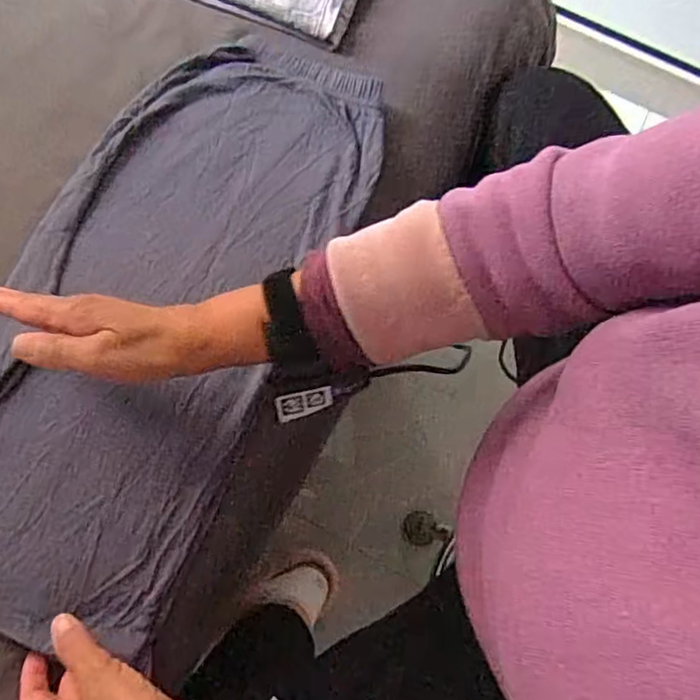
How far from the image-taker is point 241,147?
53.0 centimetres

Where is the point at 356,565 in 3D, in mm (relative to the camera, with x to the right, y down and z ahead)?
(1, 307, 893)

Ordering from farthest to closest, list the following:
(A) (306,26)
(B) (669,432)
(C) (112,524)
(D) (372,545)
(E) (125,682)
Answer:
(D) (372,545) → (A) (306,26) → (C) (112,524) → (E) (125,682) → (B) (669,432)

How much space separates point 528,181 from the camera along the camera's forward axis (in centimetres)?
34.0

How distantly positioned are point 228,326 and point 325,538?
23.72 inches

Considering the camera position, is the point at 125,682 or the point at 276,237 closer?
the point at 125,682

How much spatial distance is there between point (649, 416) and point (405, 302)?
135 mm

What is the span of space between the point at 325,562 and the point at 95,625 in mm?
498

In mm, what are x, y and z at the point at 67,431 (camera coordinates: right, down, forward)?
(-218, 62, 444)

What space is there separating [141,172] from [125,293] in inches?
4.32

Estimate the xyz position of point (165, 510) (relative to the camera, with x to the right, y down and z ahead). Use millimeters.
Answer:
(-142, 121, 450)

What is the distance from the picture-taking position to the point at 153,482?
452mm

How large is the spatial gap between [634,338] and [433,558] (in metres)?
0.709

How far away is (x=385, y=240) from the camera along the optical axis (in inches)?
14.11

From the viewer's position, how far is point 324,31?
56.0cm

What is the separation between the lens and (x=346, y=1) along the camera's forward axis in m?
0.567

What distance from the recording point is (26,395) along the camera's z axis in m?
0.438

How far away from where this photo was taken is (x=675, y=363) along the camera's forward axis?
24.3cm

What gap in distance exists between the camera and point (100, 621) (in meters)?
0.421

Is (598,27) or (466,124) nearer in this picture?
(466,124)

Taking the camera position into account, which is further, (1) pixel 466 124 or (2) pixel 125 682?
(1) pixel 466 124

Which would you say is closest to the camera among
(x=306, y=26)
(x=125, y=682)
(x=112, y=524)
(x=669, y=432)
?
(x=669, y=432)

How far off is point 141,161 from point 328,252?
9.48 inches
